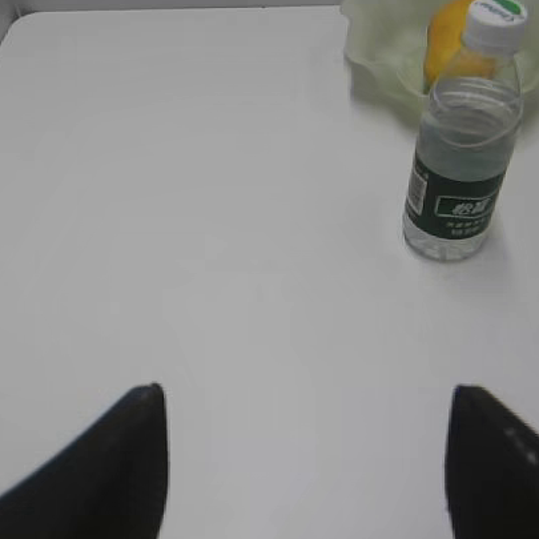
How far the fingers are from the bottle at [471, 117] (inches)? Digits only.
11.3

